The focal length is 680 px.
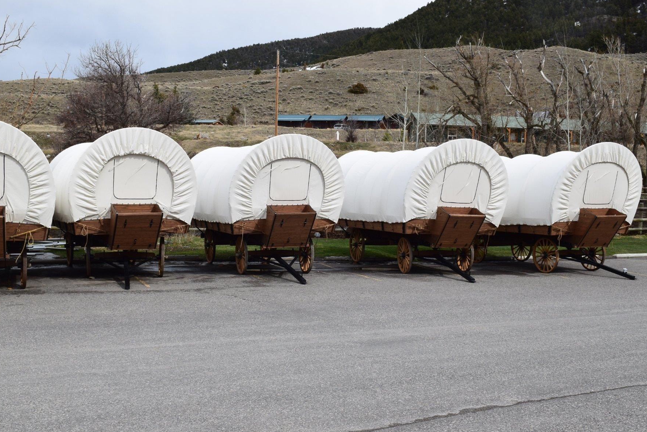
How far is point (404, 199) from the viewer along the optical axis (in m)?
15.3

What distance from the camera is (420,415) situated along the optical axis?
6121 mm

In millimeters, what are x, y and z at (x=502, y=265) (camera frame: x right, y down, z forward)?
(4918, 1366, 18767)

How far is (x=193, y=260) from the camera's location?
16956mm

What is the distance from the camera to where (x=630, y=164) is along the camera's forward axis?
1712 cm

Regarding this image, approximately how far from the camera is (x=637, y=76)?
7141 cm

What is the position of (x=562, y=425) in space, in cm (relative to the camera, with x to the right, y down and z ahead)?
(210, 185, 601)

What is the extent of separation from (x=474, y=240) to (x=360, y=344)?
30.0ft

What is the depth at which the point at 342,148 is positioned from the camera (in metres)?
53.6

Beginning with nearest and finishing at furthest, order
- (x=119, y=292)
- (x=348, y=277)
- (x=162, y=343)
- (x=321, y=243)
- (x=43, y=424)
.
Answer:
(x=43, y=424) < (x=162, y=343) < (x=119, y=292) < (x=348, y=277) < (x=321, y=243)

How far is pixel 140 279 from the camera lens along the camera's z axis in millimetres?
13528

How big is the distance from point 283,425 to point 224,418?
1.74 feet

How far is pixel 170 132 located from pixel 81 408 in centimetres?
4244

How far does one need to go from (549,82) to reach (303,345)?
3169 cm

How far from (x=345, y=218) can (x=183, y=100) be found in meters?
30.3

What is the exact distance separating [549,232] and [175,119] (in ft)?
102

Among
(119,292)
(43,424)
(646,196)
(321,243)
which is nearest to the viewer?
(43,424)

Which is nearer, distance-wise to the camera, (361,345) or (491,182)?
(361,345)

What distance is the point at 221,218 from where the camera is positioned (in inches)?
578

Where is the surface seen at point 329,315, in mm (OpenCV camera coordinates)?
(91, 1557, 10678)

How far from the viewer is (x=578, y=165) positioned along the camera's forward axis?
16.6 metres

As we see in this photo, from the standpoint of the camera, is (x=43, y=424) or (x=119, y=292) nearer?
(x=43, y=424)

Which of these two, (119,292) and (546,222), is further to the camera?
(546,222)
